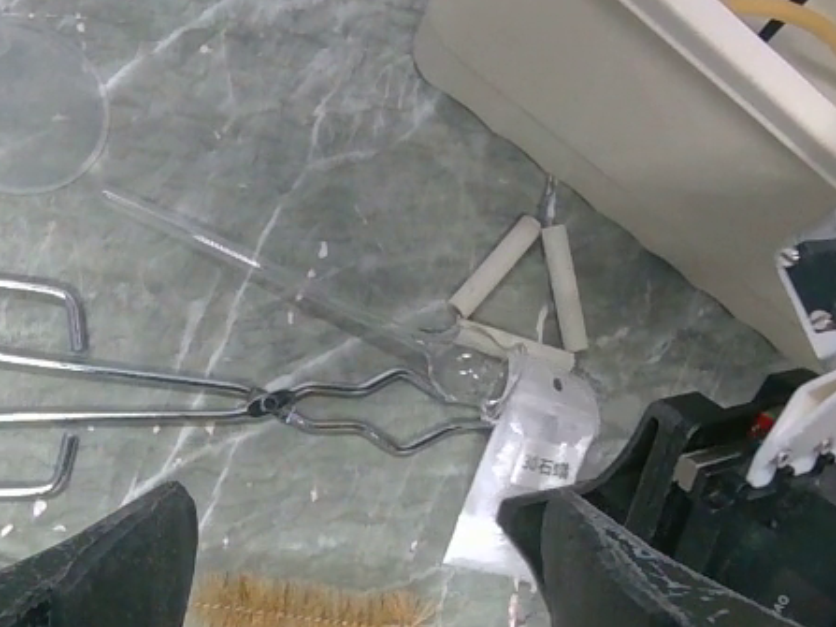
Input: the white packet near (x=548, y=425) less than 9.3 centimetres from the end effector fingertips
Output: No.
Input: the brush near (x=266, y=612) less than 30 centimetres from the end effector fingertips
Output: Yes.
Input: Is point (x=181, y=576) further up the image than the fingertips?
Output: No.
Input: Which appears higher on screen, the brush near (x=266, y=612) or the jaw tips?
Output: The jaw tips.
